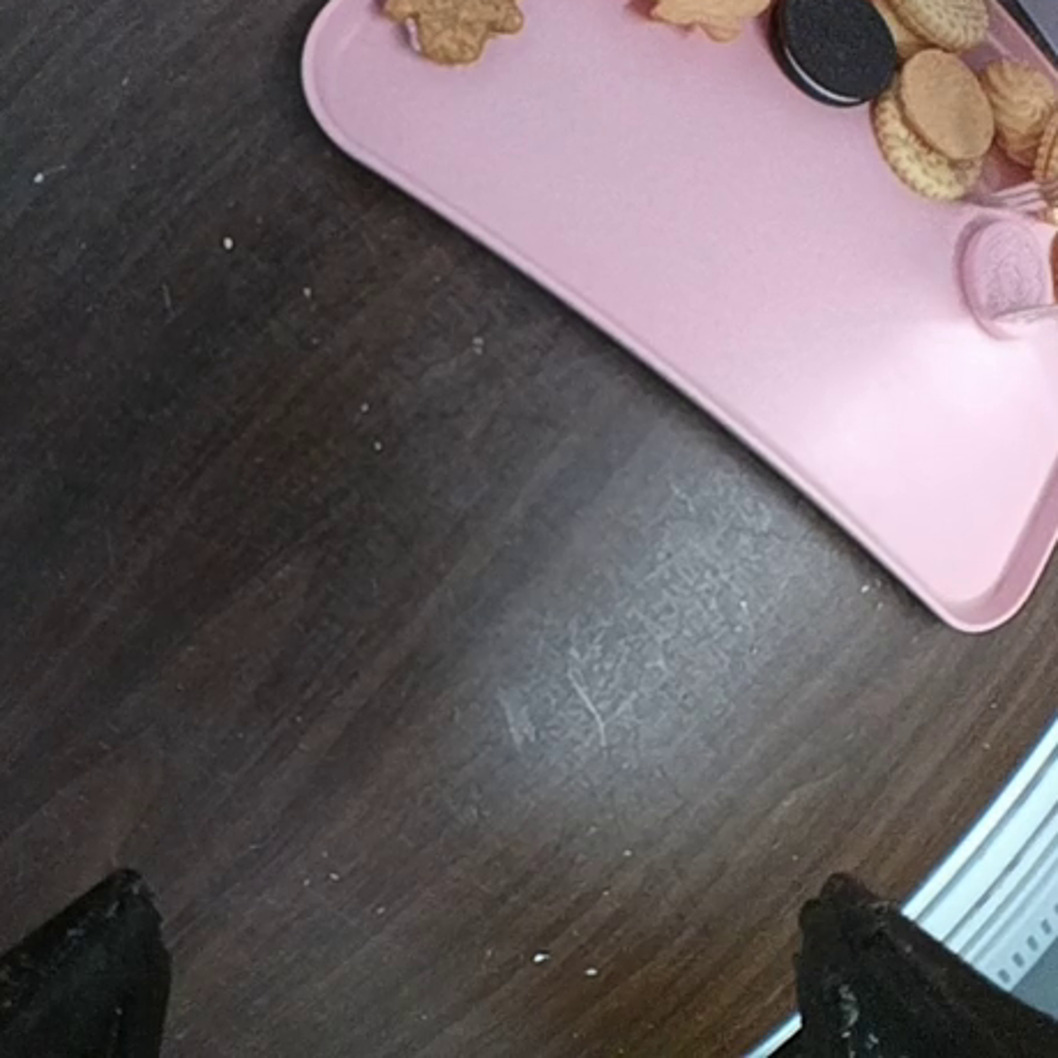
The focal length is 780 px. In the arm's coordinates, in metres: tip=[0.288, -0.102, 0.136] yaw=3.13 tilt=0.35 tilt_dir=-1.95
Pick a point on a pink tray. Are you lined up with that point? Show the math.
Pink tray: at (722, 217)
Going straight down, the gripper lands at: (424, 666)
Offset right in the image ~ 0.089 m
Offset up in the image ~ 0.134 m
Image right, in the arm's axes = (cos(yaw), sin(yaw)) = (cos(3.13), sin(3.13)) = (-1.000, 0.012)
Image up, in the arm's axes = (-sin(yaw), cos(yaw)) = (-0.012, -1.000)
Move = offset right * image right + offset up * image up = 0.089 * (-1.000, 0.012) + 0.134 * (-0.012, -1.000) = (-0.091, -0.133) m
Goal = tip + move = (0.288, -0.102) + (-0.091, -0.133) = (0.197, -0.235) m
Length of the move = sqrt((-0.091)**2 + (-0.133)**2) = 0.161 m
Lined up (within 0.02 m)? 0.161 >= 0.02, so no
